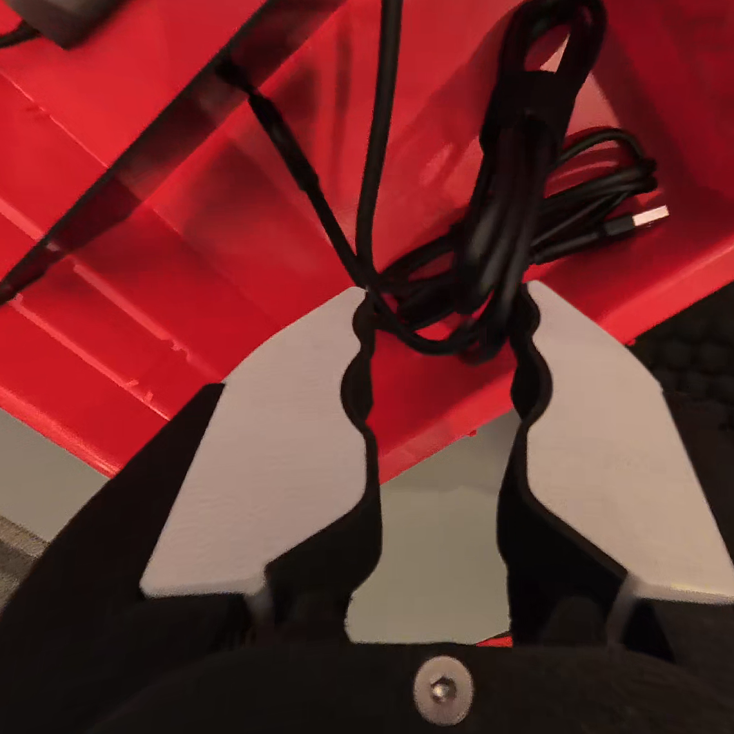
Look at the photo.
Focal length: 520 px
Q: How far is the surface at x=526, y=38 away from the surface at x=130, y=488?
A: About 0.165 metres.
Q: For the surface at x=526, y=38 and the surface at x=582, y=421, how much farther from the camera is the first?
A: About 0.071 metres.
Q: How much farther away does the surface at x=649, y=358 sit than the surface at x=31, y=311?
A: About 0.039 metres.
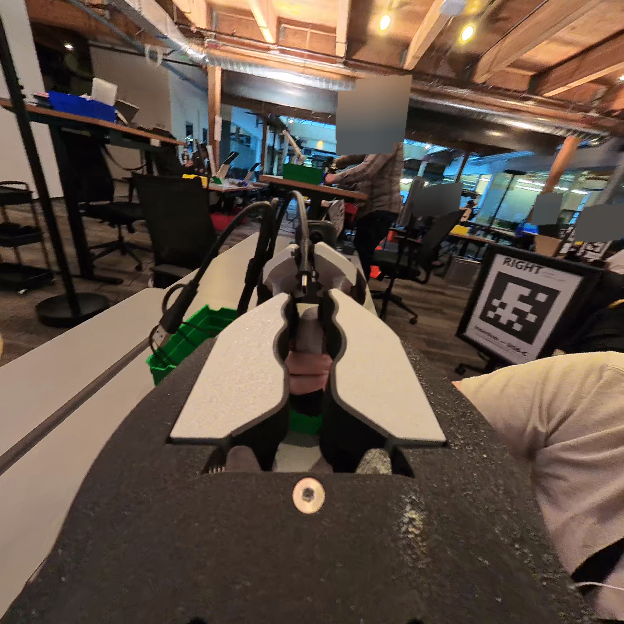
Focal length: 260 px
Q: How far is the surface at x=176, y=381 away from the surface at x=52, y=292?
A: About 2.701 metres.
